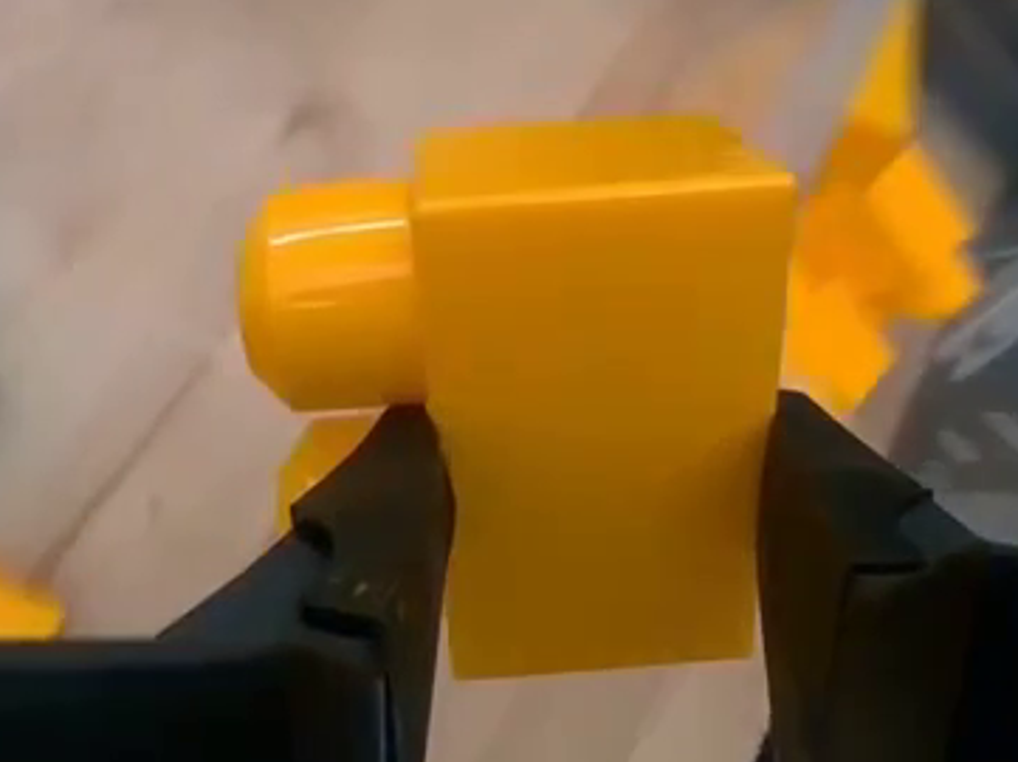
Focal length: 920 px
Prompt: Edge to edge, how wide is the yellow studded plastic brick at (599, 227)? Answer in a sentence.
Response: The estimated width of the yellow studded plastic brick at (599, 227) is 3.6 cm.

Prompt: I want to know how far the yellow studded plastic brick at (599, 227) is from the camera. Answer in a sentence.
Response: The estimated depth of the yellow studded plastic brick at (599, 227) from the camera is 8.7 cm.

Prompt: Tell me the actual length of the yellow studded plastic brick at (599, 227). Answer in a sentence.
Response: The length of the yellow studded plastic brick at (599, 227) is about 6.2 cm.

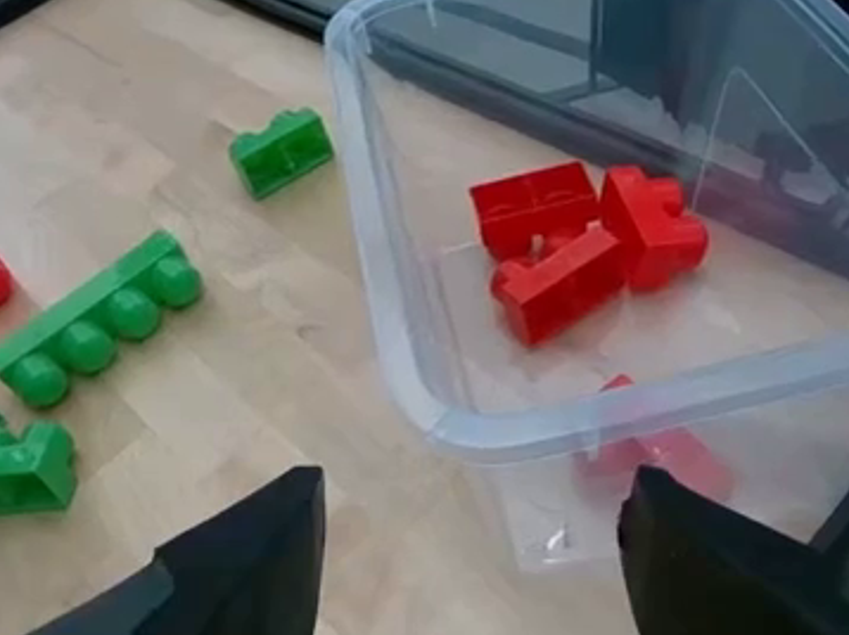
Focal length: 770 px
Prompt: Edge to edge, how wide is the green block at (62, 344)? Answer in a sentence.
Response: The estimated width of the green block at (62, 344) is 4.0 cm.

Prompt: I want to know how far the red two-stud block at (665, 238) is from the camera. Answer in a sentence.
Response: The estimated depth of the red two-stud block at (665, 238) from the camera is 37.7 cm.

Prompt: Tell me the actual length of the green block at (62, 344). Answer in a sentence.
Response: The length of the green block at (62, 344) is about 11.8 cm.

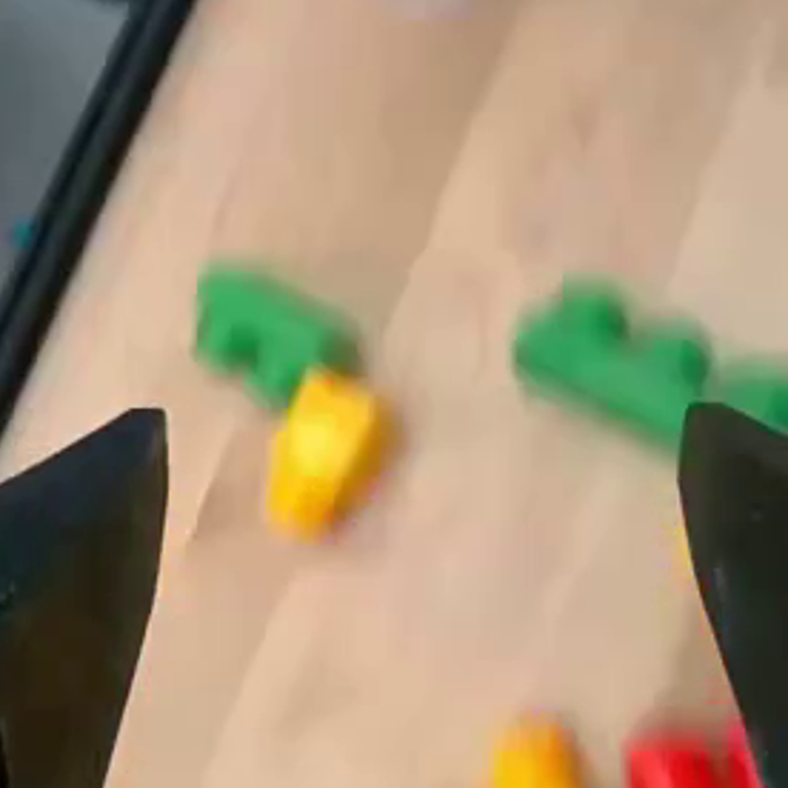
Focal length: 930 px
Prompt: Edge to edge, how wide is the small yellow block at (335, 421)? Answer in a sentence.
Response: The estimated width of the small yellow block at (335, 421) is 4.2 cm.

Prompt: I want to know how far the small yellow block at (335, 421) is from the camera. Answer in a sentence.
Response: The estimated depth of the small yellow block at (335, 421) from the camera is 34.5 cm.

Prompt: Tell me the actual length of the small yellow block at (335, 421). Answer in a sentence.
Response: The length of the small yellow block at (335, 421) is about 6.2 cm.

